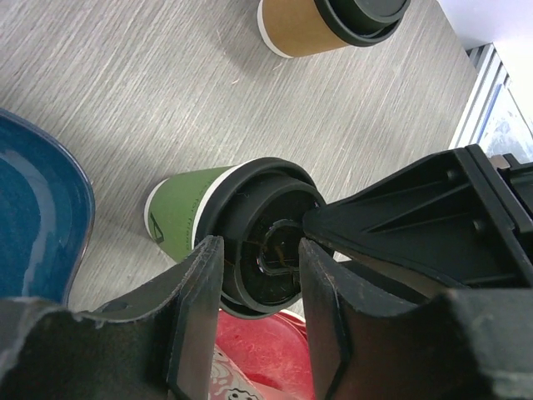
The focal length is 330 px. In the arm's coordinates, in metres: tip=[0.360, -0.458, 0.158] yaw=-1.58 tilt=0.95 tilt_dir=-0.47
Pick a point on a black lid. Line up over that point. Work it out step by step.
Black lid: pixel (363, 22)
Going straight down, the gripper lands at: (251, 239)
Offset right in the image ≈ 0.099 m
Offset up in the image ≈ 0.135 m
Image right, in the arm's axes = (cos(yaw), sin(yaw)) = (cos(-1.58), sin(-1.58)) = (-0.009, -1.000)
Image up, in the arm's axes = (-sin(yaw), cos(yaw)) = (1.000, -0.009)
Move = offset right * image right + offset up * image up = 0.099 * (-0.009, -1.000) + 0.135 * (1.000, -0.009) = (0.134, -0.100) m
Goal = tip + move = (0.360, -0.458) + (0.134, -0.100) = (0.494, -0.558) m
Length of the move = sqrt(0.134^2 + (-0.100)^2) = 0.167 m
Lined up before the move (within 0.02 m)? 0.167 >= 0.02, so no
